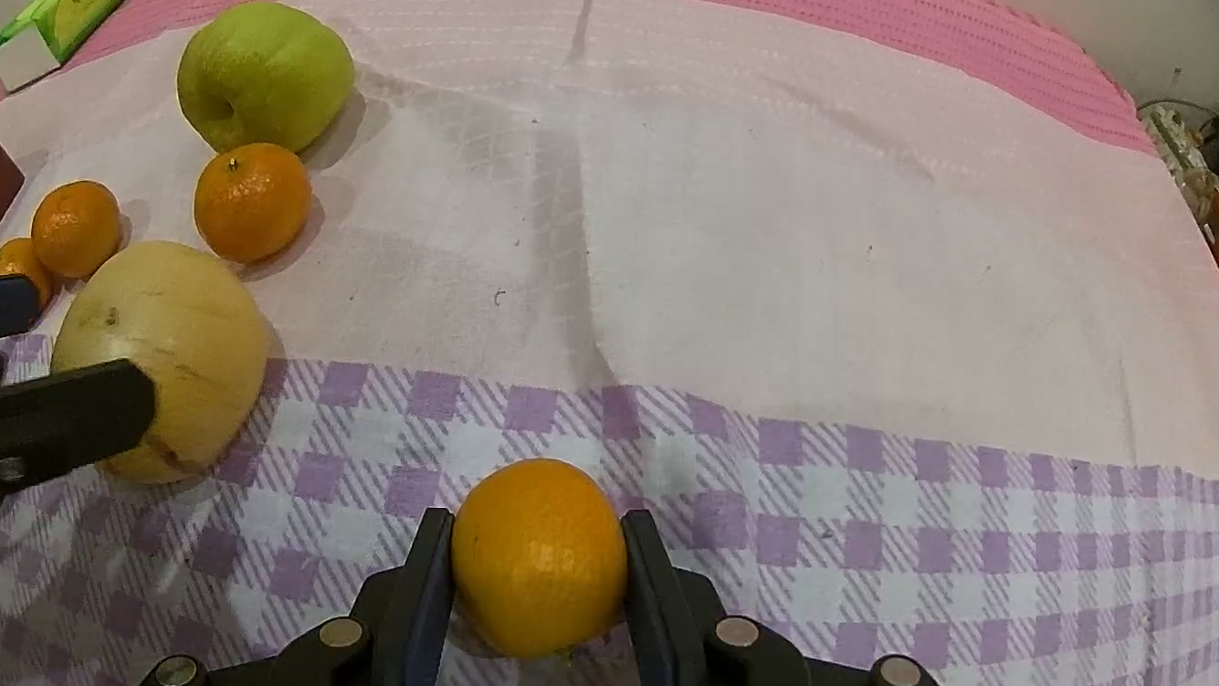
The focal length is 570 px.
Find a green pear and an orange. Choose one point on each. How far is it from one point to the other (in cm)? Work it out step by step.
Green pear: at (263, 73), depth ≈ 14.7 cm
Orange: at (537, 531), depth ≈ 9.8 cm
Offset across the image ≈ 15.3 cm
Depth offset = 14.7 - 9.8 = 4.9 cm
Distance = sqrt(offset across the image^2 + depth offset^2) = sqrt(15.3^2 + 4.9^2) = 16.1 cm
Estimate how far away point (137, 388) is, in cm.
9.5
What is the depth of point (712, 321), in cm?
15.2
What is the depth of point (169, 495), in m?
0.130
